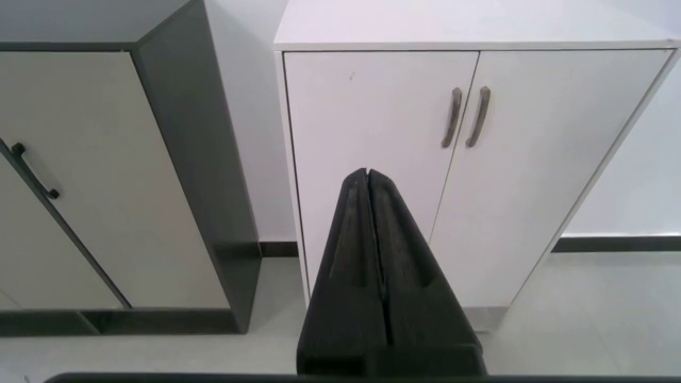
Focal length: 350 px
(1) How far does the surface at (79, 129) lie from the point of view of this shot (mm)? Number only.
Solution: 499
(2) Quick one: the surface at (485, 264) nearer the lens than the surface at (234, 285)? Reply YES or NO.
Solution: YES.
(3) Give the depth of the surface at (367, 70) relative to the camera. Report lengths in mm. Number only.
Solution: 437
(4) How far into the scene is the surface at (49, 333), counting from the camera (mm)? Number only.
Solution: 936
